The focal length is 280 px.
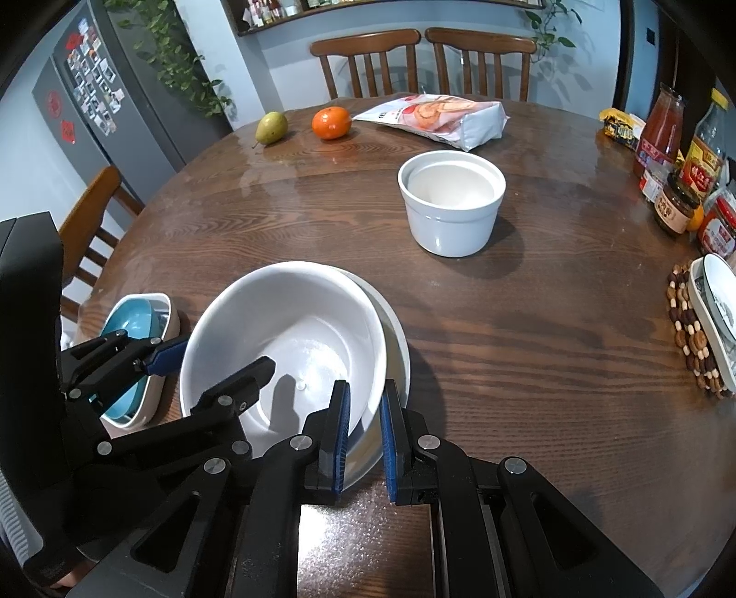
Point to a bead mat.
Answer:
[690, 331]

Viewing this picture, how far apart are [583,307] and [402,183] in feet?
0.580

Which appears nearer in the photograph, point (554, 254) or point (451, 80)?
point (554, 254)

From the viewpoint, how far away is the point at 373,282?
231 millimetres

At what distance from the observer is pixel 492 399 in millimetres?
168

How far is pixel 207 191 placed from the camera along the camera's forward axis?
15.37 inches

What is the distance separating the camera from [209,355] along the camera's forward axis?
149mm

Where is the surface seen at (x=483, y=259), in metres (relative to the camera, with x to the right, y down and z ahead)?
(0.100, -0.048, 0.223)

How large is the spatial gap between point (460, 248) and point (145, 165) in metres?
1.432

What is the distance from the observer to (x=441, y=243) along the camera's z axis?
0.210m

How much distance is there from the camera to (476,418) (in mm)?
164

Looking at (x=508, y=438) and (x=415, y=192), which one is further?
(x=415, y=192)

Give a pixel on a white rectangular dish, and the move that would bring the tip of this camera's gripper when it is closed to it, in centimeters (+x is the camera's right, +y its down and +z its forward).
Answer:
(170, 318), offset (-18.6, -3.4, 9.4)

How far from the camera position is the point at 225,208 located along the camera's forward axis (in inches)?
13.47

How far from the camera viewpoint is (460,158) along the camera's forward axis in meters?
0.209

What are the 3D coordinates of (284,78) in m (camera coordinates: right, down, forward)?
(-0.410, -1.199, 1.020)

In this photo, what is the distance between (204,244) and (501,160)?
39.3cm

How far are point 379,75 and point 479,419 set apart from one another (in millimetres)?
1278

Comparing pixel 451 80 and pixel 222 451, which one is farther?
pixel 451 80
